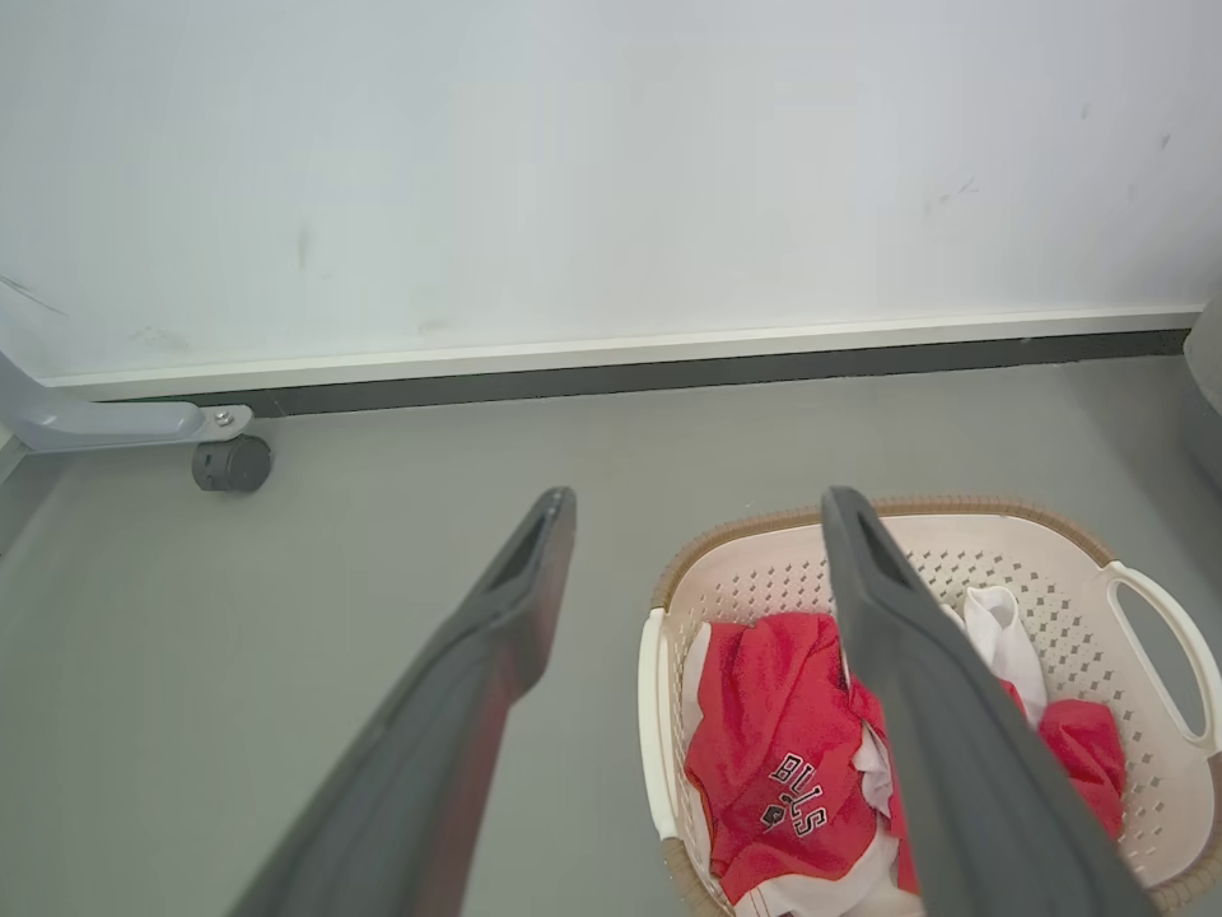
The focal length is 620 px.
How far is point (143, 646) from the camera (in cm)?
49.1
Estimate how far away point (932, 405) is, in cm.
67.3
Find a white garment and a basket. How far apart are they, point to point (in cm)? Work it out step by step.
White garment: pixel (990, 615), depth ~ 44.6 cm
Basket: pixel (747, 575), depth ~ 43.3 cm
Offset across the image ~ 18.2 cm
Depth offset = 44.6 - 43.3 = 1.3 cm
Distance = sqrt(offset across the image**2 + depth offset**2) = sqrt(18.2**2 + 1.3**2) = 18.2 cm
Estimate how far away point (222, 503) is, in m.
0.579
